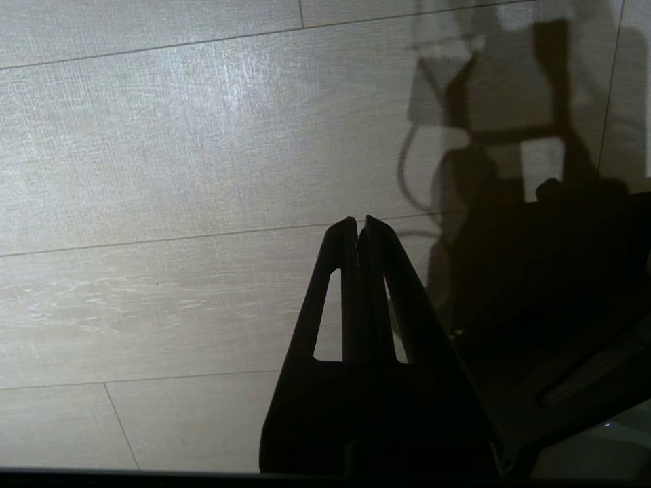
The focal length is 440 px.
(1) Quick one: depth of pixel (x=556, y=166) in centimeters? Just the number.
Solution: 45.4
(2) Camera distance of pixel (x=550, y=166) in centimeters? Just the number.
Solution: 45.4
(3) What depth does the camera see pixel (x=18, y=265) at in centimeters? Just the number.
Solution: 51.6
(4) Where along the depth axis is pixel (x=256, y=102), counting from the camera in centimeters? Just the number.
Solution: 43.5
